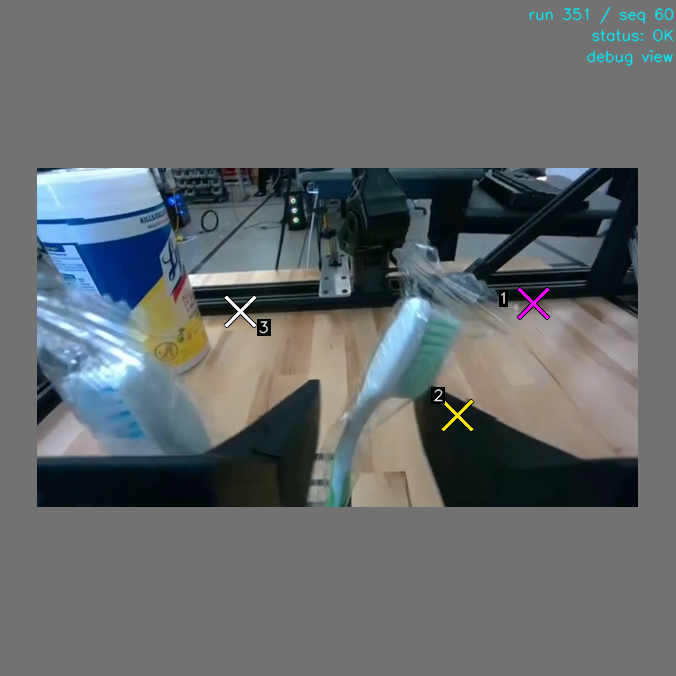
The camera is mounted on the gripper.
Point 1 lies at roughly 19.0 inches from the camera.
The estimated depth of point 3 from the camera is 19.4 inches.
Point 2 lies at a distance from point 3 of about 18.2 inches.
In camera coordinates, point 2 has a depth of 3.1 inches.
